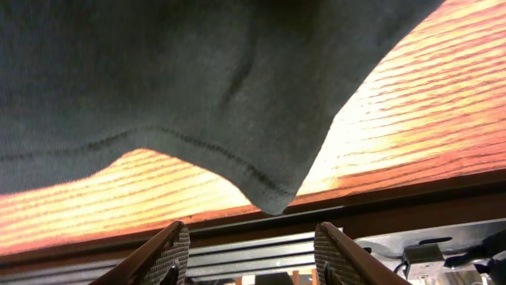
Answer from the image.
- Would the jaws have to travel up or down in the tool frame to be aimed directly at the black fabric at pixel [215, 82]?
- up
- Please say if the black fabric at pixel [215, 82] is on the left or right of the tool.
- left
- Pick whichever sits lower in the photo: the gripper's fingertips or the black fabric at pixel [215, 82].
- the gripper's fingertips
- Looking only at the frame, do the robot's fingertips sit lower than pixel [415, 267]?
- no
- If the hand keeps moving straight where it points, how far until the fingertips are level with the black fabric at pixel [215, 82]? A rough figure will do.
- around 3 centimeters
